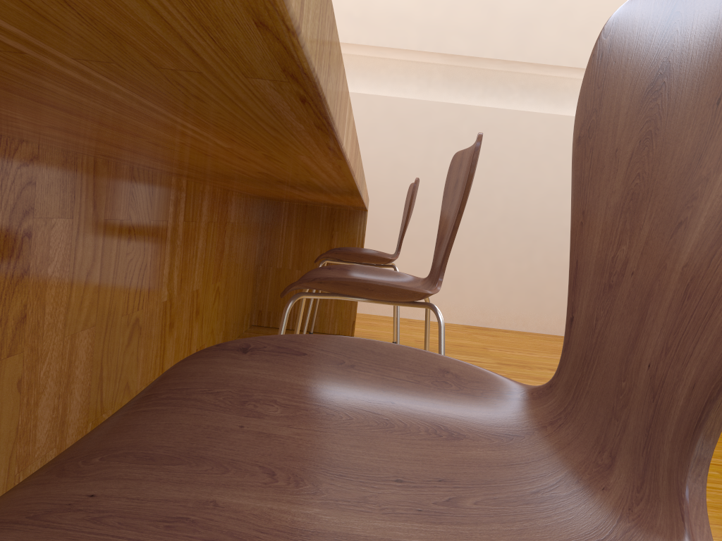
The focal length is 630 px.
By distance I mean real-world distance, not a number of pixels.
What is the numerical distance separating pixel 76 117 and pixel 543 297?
3.22 metres

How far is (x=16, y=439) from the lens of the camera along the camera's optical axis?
36.0 inches

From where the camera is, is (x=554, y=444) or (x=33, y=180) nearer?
(x=554, y=444)

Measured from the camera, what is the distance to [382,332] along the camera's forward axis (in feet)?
9.72

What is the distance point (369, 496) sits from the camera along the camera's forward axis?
0.31m

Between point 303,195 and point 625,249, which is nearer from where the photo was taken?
point 625,249

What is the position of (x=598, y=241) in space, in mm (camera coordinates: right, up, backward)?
(157, 19, -415)

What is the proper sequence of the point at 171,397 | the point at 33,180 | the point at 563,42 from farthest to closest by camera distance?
1. the point at 563,42
2. the point at 33,180
3. the point at 171,397

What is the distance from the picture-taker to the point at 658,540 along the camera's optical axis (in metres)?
0.25

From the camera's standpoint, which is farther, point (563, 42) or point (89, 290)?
point (563, 42)

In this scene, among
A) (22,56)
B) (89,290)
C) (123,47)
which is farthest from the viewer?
(89,290)

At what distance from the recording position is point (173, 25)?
0.73 ft

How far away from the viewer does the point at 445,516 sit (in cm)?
30

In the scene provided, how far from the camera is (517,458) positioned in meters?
0.37

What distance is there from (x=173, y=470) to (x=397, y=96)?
11.5 feet

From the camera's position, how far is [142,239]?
4.34 ft

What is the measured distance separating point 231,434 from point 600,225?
274 mm

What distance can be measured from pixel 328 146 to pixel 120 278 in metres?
0.83

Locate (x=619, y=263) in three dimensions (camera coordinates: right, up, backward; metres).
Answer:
(0.16, 0.00, -0.38)

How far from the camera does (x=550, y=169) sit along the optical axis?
3430 millimetres

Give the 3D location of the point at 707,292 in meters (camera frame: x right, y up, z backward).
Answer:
(0.15, -0.01, -0.27)

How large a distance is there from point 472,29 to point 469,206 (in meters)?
0.95

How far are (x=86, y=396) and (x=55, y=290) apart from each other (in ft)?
0.83
